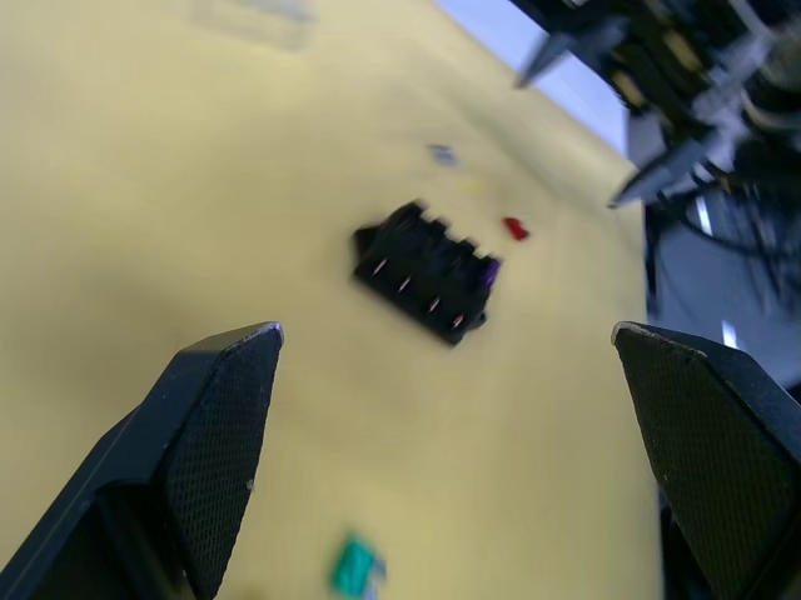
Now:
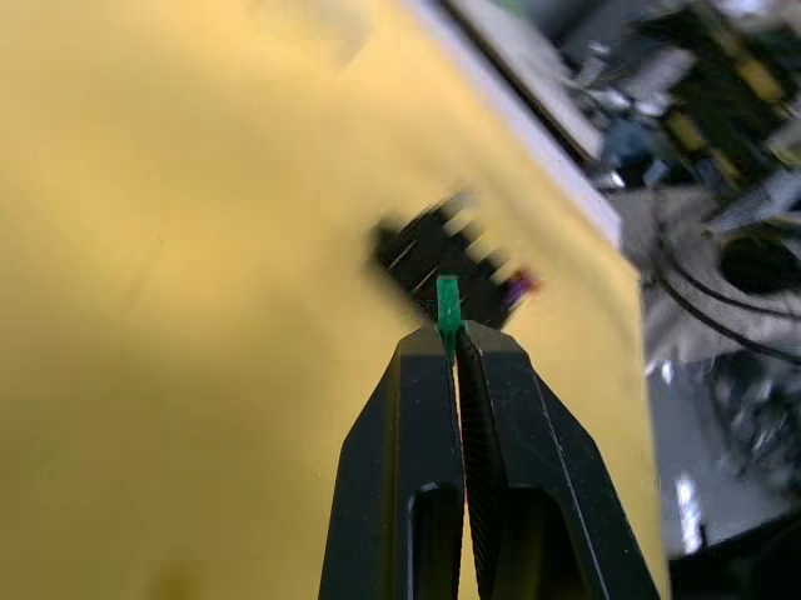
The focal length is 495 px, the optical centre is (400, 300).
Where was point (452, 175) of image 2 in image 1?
[429, 137]
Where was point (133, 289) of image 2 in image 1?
hidden
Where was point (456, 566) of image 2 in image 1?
on the gripper
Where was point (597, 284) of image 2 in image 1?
[595, 202]
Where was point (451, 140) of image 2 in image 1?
[424, 92]
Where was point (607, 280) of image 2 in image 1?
[607, 194]
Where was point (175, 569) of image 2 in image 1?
out of view
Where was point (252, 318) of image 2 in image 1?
hidden
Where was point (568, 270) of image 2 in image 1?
[562, 199]
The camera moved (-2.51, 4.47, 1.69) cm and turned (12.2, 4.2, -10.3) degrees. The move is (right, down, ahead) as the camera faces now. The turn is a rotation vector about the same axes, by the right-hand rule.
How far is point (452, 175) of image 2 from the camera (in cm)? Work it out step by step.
In image 1: (429, 137)
Lens distortion: small
Without the rotation = (429, 137) rotated by (-12.2, -4.2, 10.3) degrees = (410, 252)
Parallax in y = 252 - 175 = 77 px
Pixels from centre = 252 - 300 = -48 px
Depth = (focal length * move down - pixels from centre * move ahead) / parallax = (495 * 4.47 - (-48) * 1.69) / 77 = (2212.65 - (-81.12)) / 77 = 2293.77 / 77 = 29.8 cm
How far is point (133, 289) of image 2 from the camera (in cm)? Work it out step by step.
In image 1: hidden, so can't triangulate
Depth by eye ≈ 12.7 cm
